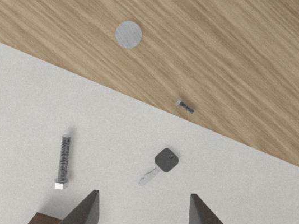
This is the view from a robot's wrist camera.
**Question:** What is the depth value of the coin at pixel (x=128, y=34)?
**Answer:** Approx. 8.1 inches.

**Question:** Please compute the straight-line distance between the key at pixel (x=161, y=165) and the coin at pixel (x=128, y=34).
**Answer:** Approx. 4.9 inches.

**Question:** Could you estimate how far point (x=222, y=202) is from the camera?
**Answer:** Approx. 9.3 inches.

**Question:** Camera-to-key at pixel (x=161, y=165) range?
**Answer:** Approx. 8.9 inches.

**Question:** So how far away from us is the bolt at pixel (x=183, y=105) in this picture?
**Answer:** Approx. 8.4 inches.

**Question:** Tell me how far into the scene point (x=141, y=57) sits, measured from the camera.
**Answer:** Approx. 8.3 inches.

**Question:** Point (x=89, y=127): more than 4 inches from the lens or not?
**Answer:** Yes.

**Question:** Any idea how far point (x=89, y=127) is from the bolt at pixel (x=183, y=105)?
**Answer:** Approx. 3.6 inches.

